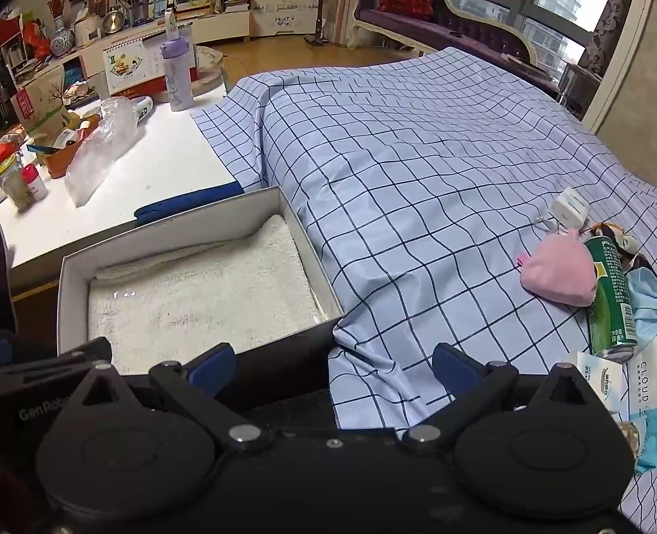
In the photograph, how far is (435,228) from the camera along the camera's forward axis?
1.034 ft

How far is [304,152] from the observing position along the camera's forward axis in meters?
0.401

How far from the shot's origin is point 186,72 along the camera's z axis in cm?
54.7

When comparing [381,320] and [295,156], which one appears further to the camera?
[295,156]

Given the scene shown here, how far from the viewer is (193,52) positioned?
0.586 meters

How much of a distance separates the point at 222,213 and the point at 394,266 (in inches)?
9.07

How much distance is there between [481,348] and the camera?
0.813 ft

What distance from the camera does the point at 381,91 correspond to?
57.9cm

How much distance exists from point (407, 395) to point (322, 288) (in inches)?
5.89

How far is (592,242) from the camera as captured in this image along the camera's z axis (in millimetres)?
262

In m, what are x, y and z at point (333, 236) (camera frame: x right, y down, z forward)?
(-0.003, -0.035, 0.323)

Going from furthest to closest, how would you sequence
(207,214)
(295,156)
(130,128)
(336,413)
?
1. (130,128)
2. (295,156)
3. (207,214)
4. (336,413)

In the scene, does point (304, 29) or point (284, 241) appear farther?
point (304, 29)

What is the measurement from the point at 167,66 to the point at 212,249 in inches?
19.42

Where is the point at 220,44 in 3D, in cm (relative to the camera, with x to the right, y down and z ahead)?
(-94.2, -183.4, 186.6)

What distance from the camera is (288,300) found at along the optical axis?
0.380m

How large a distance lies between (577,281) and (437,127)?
14.04 inches

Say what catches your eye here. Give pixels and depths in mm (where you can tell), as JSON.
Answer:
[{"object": "crumpled blue mask", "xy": [645, 288]}, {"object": "green can", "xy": [610, 296]}, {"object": "checked cloth", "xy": [411, 185], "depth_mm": 352}, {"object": "towel", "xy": [197, 300], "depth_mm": 373}, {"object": "pink soft pouch", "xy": [561, 273], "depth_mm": 243}, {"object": "white charger", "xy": [569, 212], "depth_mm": 318}]
